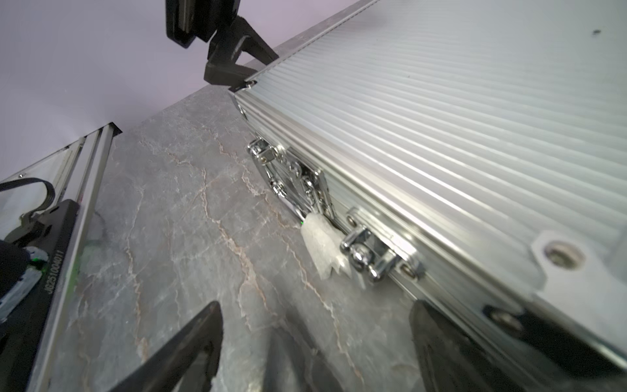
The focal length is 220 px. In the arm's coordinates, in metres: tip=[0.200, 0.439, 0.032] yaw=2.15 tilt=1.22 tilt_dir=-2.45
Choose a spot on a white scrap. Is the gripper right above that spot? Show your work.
White scrap: at (322, 247)
Going straight down, the gripper lands at: (327, 327)
Error right in the image ≈ 0.005 m (as if seen from straight overhead; perspective puts the point's pixel left of the landing spot)
Error up in the image ≈ 0.028 m
Image right, in the arm's axes = (cos(yaw), sin(yaw)) = (cos(2.15), sin(2.15)) = (-0.547, 0.837)
Image up, in the arm's axes = (-sin(yaw), cos(yaw)) = (-0.837, -0.547)
Move = error right × image right + error up × image up = 0.005 × (-0.547, 0.837) + 0.028 × (-0.837, -0.547) = (-0.026, -0.011) m
Goal = tip + move = (0.200, 0.439) + (-0.026, -0.011) = (0.174, 0.428) m
Length of the move = √((-0.026)² + (-0.011)²) = 0.028 m
Lined up (within 0.02 m)? 0.028 ≥ 0.02, so no
